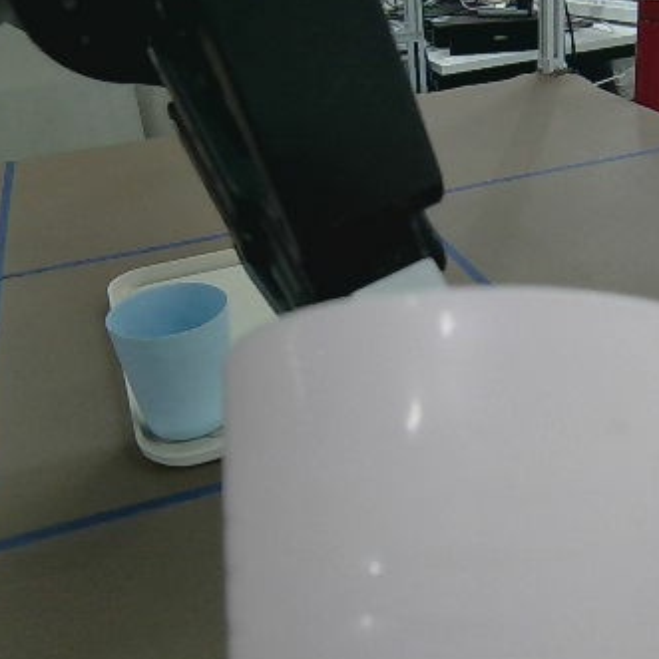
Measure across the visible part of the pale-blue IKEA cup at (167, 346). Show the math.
Real size ≈ 10.5 cm
Edge pixels: (167, 285), (167, 439)
Size in pixels = 439 - 285 = 154 px
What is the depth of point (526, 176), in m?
1.01
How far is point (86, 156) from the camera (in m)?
1.20
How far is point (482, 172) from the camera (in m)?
1.03
